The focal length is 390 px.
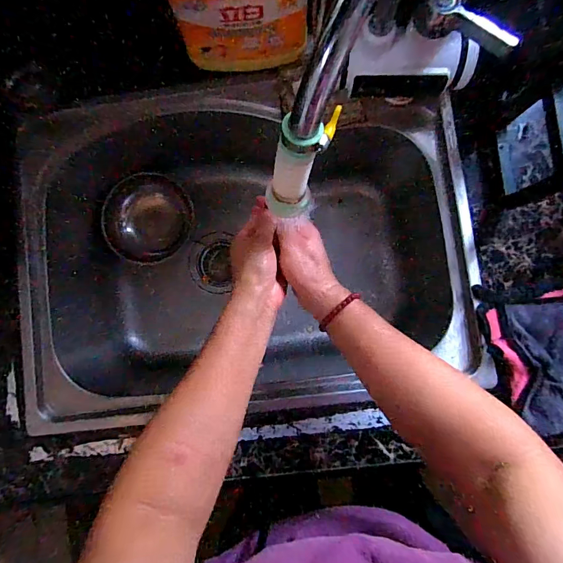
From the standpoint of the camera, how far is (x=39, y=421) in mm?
483

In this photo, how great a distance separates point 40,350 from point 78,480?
0.172m

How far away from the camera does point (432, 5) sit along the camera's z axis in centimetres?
34.3

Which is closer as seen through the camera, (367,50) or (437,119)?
(367,50)

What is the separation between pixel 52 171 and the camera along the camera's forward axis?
0.522 meters

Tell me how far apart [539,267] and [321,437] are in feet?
1.098

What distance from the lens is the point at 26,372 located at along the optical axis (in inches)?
19.14

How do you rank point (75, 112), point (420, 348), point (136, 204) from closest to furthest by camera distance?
point (420, 348) < point (75, 112) < point (136, 204)

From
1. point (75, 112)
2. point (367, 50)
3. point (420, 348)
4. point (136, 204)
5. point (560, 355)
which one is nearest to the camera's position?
point (420, 348)

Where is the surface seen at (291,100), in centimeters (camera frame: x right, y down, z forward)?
(1.2, -23.3, 48.5)

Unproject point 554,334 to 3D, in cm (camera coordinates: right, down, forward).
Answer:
(30.9, 5.9, 45.2)

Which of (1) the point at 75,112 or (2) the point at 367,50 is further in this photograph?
(1) the point at 75,112

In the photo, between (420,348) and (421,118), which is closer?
(420,348)

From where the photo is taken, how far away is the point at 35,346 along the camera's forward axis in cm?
49.0

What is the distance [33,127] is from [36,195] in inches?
3.43

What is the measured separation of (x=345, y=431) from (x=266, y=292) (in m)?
0.219

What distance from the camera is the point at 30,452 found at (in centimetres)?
48.5

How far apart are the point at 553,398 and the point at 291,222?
0.356 m

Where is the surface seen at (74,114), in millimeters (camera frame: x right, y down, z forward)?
(-286, -230, 513)

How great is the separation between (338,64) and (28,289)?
0.464 meters

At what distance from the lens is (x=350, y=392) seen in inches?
18.80

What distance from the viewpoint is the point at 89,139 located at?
0.542 m

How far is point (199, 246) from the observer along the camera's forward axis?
689mm
